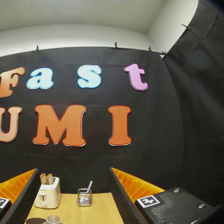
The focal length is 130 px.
**Judging from the image, how far is the spot at pixel (178,140) from the spot at pixel (22,88) in cm? Just the number.**
133.1

**Checking: how far is the spot at pixel (89,73) from my camera right now in cm? Just the number.**
101.8

**What's the distance from my viewpoint to the spot at pixel (178,140) in cm? Just the number.**
91.8

**camera-to-spot at pixel (33,43) minus camera-to-spot at pixel (179,76) in cm? Just the number.**
26.1

**does the camera sit more than 90 centimeters from the spot at pixel (84,23)
Write 1 for yes and 0 for no.**
1

